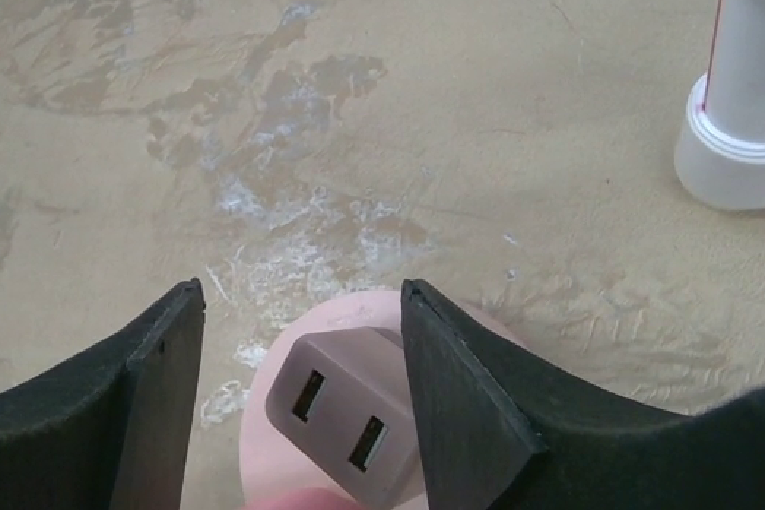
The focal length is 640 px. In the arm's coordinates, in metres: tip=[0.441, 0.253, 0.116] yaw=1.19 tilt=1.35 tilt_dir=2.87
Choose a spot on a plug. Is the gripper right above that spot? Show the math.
Plug: pixel (339, 393)
Spot straight below the gripper: (322, 320)
Offset right in the picture ≈ 0.006 m
Offset up in the picture ≈ -0.019 m
Picture right, in the arm's axes = (cos(yaw), sin(yaw)) = (cos(1.19), sin(1.19)) = (0.372, 0.928)
Picture up, in the arm's axes = (-sin(yaw), cos(yaw)) = (-0.928, 0.372)
Move = offset right × picture right + offset up × picture up = 0.006 × (0.372, 0.928) + (-0.019) × (-0.928, 0.372) = (0.020, -0.001) m
New position = tip + move = (0.441, 0.253) + (0.020, -0.001) = (0.461, 0.252) m
Length of the move = √(0.020² + (-0.001)²) = 0.02002 m
Lined up (within 0.02 m)? 0.02002 ≥ 0.02, so no
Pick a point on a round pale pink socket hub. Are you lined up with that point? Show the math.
Round pale pink socket hub: pixel (279, 471)
Spot straight below the gripper: (322, 320)
Offset right in the picture ≈ -0.040 m
Offset up in the picture ≈ -0.028 m
Picture right, in the arm's axes = (cos(yaw), sin(yaw)) = (cos(1.19), sin(1.19)) = (0.372, 0.928)
Picture up, in the arm's axes = (-sin(yaw), cos(yaw)) = (-0.928, 0.372)
Move = offset right × picture right + offset up × picture up = -0.040 × (0.372, 0.928) + (-0.028) × (-0.928, 0.372) = (0.011, -0.048) m
New position = tip + move = (0.441, 0.253) + (0.011, -0.048) = (0.452, 0.205) m
Length of the move = √(0.011² + (-0.048)²) = 0.049 m
Lined up (within 0.02 m)? 0.049 ≥ 0.02, so no
